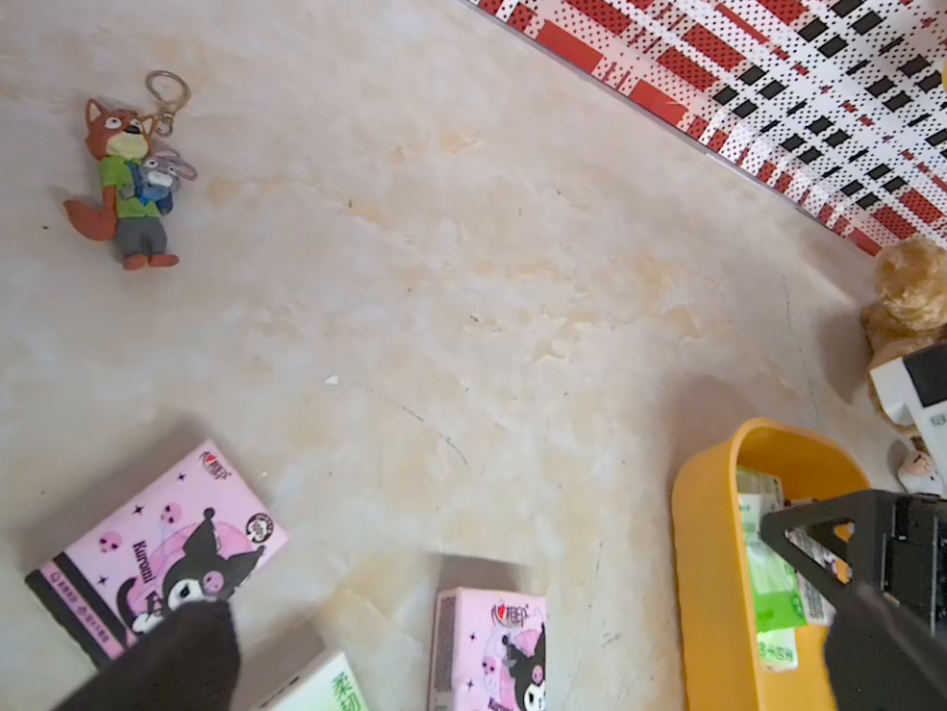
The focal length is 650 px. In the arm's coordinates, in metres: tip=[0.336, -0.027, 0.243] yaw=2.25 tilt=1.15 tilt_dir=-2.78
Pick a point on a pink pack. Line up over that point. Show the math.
Pink pack: pixel (189, 538)
Spot straight below the gripper: (191, 683)
Gap right in the image ≈ -0.018 m
Gap up in the image ≈ 0.044 m
Image right, in the arm's axes = (cos(yaw), sin(yaw)) = (cos(2.25), sin(2.25)) = (-0.628, 0.778)
Image up, in the arm's axes = (-sin(yaw), cos(yaw)) = (-0.778, -0.628)
Move = gap right * image right + gap up * image up = -0.018 * (-0.628, 0.778) + 0.044 * (-0.778, -0.628) = (-0.023, -0.042) m
Target = tip + move = (0.336, -0.027) + (-0.023, -0.042) = (0.313, -0.069) m
Length of the move = sqrt((-0.023)^2 + (-0.042)^2) = 0.048 m
Already lined up (within 0.02 m)? 0.048 >= 0.02, so no
